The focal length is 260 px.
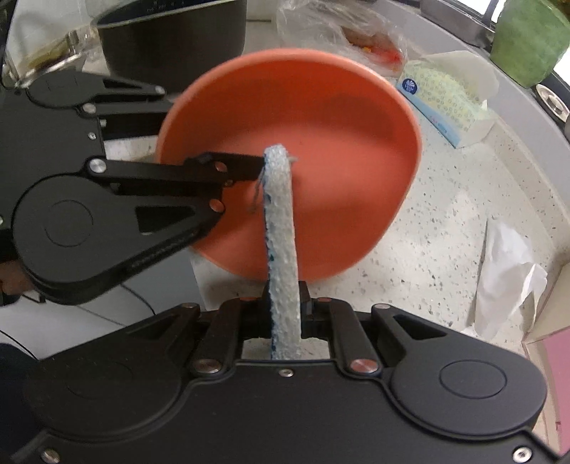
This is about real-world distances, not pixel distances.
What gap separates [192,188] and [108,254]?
0.054 metres

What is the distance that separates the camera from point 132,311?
0.521 feet

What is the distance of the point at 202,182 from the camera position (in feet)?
0.382

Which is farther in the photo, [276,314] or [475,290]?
[475,290]

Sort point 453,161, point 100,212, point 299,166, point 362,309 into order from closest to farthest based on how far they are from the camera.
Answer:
point 100,212 → point 299,166 → point 362,309 → point 453,161

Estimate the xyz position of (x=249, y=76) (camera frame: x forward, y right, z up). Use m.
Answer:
(0.102, -0.015, 0.063)

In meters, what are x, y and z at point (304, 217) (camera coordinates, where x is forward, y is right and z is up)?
(0.166, 0.012, 0.003)

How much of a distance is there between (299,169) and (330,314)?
9.0cm

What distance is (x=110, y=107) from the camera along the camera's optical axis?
104 mm

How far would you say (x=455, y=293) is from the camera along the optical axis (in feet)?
0.617

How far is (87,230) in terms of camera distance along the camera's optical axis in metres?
0.069

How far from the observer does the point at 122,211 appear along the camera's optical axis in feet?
0.264

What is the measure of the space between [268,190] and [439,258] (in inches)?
7.14

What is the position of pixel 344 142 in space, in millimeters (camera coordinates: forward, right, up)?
(138, 32, 44)

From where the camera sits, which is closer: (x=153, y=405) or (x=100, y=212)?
(x=153, y=405)

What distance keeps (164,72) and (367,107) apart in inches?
9.26

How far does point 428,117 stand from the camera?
0.304 meters

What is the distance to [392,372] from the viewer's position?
2.06 inches

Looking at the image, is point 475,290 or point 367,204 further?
point 475,290

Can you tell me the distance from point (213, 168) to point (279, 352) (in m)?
0.089

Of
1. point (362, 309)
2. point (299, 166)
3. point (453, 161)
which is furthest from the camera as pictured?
point (453, 161)

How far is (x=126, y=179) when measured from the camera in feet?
0.299
